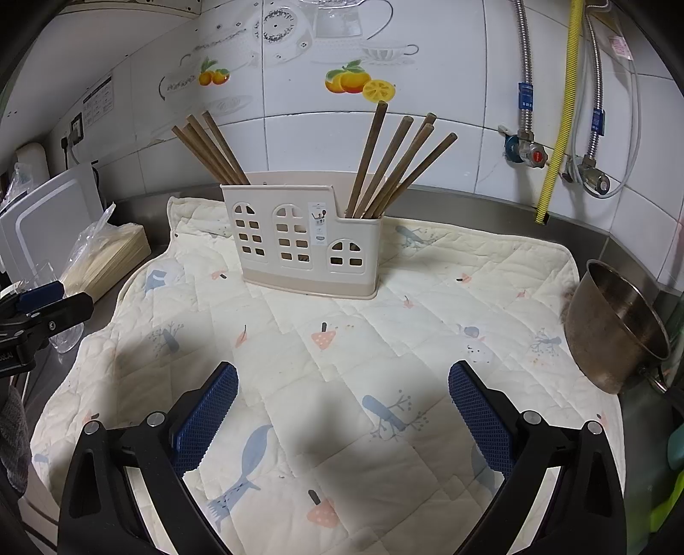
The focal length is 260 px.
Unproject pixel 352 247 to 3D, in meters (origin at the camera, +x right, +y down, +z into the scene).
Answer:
(0.012, -0.047, 0.288)

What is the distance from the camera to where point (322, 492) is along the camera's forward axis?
0.498ft

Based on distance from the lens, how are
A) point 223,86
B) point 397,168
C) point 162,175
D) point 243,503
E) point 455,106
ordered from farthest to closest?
point 162,175, point 223,86, point 455,106, point 397,168, point 243,503

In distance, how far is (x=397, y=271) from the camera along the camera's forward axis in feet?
1.221

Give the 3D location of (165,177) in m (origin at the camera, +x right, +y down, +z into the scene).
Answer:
(-0.365, -0.234, 0.420)

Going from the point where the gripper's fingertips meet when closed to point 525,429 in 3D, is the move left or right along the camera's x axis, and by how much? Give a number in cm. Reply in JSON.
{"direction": "right", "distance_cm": 5.3}

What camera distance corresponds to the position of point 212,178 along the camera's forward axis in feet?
1.346

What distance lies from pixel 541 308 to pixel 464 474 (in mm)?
274

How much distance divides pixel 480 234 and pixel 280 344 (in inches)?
12.67

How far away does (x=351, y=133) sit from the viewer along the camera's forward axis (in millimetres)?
335

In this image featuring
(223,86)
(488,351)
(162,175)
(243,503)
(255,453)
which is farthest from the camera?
(162,175)

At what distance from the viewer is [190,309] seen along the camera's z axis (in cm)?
31.1

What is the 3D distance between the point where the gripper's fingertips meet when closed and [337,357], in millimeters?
132

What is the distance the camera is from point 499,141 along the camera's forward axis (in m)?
0.290

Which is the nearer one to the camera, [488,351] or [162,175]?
[488,351]

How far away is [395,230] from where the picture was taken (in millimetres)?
376

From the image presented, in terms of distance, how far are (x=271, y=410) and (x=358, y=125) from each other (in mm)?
372

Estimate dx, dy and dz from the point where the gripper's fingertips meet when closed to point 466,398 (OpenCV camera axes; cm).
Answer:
(4.7, 0.5, -4.2)

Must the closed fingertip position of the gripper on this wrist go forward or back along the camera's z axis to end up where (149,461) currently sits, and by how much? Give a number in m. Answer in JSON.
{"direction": "back", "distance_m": 0.087}

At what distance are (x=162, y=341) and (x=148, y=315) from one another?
0.222 ft

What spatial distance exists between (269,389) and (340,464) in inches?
3.75

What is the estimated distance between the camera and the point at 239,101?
318 mm

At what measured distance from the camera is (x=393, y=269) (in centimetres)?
37.6

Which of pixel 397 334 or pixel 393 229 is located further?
pixel 393 229

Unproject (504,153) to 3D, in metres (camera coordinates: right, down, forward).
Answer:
(0.243, -0.206, 0.298)

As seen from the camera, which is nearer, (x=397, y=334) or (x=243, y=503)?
(x=243, y=503)

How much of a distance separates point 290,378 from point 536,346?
0.286m
